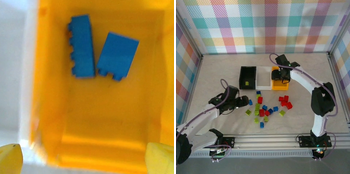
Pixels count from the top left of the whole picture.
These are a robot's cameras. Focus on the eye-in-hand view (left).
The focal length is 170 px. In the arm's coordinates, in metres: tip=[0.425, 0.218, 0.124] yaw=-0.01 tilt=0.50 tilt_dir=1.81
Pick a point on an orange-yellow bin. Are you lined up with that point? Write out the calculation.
Orange-yellow bin: pixel (52, 114)
Going straight down, the gripper lands at: (94, 120)
Gap right in the picture ≈ -0.036 m
Gap up in the picture ≈ 0.014 m
Picture right, in the arm's axes = (cos(yaw), sin(yaw)) = (cos(-0.01), sin(-0.01)) = (1.000, -0.010)
Picture up, in the arm's axes = (-sin(yaw), cos(yaw)) = (0.010, 1.000)
Move = gap right × picture right + gap up × picture up = -0.036 × (1.000, -0.010) + 0.014 × (0.010, 1.000) = (-0.036, 0.014) m
Goal = tip + move = (0.425, 0.218) + (-0.036, 0.014) = (0.389, 0.232) m
Distance to move = √((-0.036)² + 0.014²) = 0.039 m
Lined up (within 0.02 m)? 0.039 ≥ 0.02, so no
